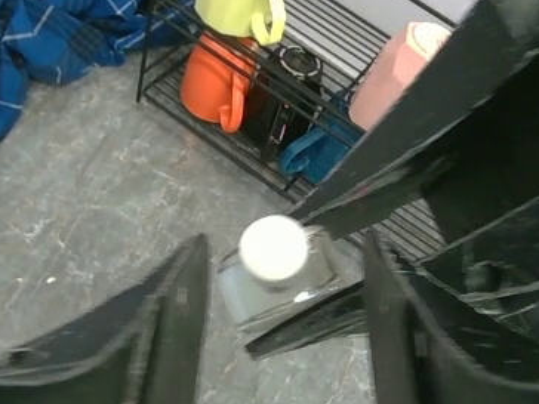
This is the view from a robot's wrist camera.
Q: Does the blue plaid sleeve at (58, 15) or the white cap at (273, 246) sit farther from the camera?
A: The blue plaid sleeve is further.
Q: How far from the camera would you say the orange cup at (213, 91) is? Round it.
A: Estimated at 66 cm.
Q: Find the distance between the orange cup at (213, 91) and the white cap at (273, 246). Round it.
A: ~55 cm
